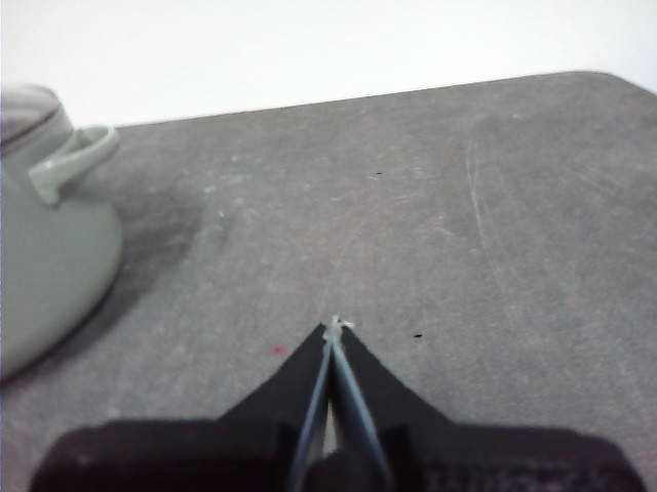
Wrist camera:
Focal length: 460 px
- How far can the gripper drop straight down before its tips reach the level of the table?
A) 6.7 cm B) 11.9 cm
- B) 11.9 cm
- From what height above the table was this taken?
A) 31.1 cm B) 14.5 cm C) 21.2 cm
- C) 21.2 cm
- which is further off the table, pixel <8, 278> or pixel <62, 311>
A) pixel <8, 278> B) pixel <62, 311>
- A) pixel <8, 278>
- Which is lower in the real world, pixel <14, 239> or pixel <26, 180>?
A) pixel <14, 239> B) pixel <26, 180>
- A) pixel <14, 239>
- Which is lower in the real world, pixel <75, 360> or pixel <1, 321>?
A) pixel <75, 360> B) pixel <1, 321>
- A) pixel <75, 360>
